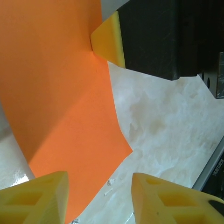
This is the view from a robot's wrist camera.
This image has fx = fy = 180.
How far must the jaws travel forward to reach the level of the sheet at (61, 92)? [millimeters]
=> approximately 60 millimeters
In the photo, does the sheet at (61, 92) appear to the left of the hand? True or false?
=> true
